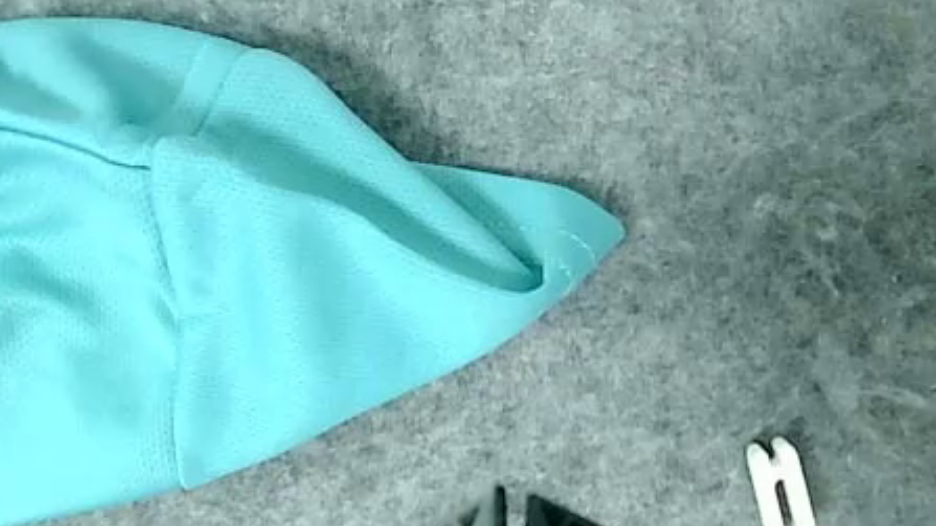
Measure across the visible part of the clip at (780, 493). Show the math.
Physical size ≈ 1.0 cm
Endpoints: (757, 499), (808, 487)
Size in the image = √((808 - 757)² + (499 - 487)²) = 52 px
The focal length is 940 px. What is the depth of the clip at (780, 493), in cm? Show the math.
Distance = focal length · physical size / size in the image = 940 · 1.0 / 52 = 18.1 cm
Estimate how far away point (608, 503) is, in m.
0.190
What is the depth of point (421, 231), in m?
0.174
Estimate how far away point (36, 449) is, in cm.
18.6
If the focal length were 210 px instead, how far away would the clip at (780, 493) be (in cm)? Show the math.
Distance = focal length · physical size / size in the image = 210 · 1.0 / 52 = 4.0 cm
